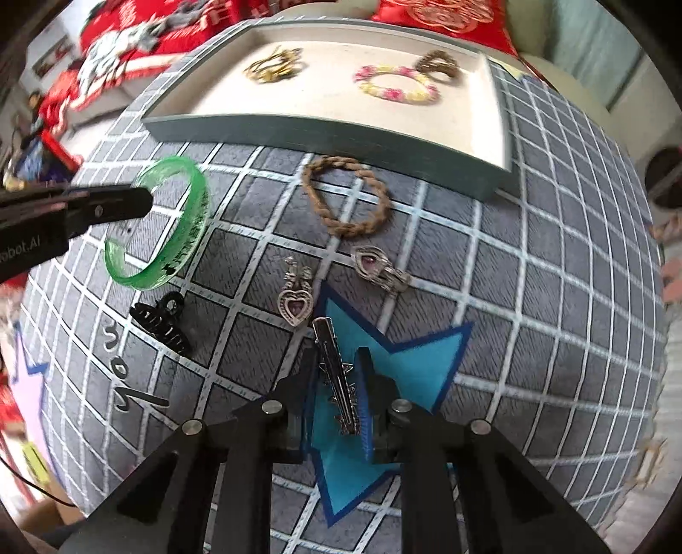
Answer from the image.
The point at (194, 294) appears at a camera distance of 0.14 m.
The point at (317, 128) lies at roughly 0.13 m from the camera.
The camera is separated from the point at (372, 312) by 0.14 m.
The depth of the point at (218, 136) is 0.16 m.
